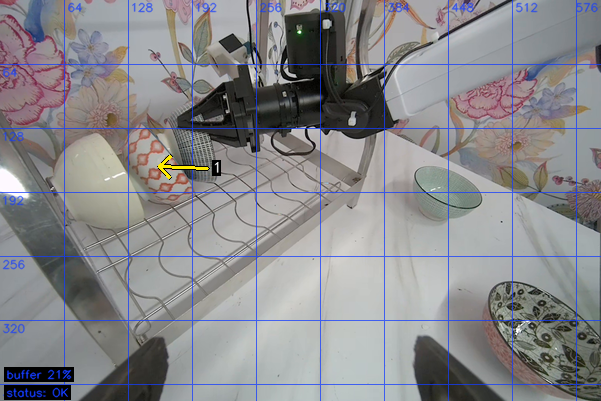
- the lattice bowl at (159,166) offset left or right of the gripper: left: 160 mm
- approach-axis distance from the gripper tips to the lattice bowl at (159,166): 247 mm
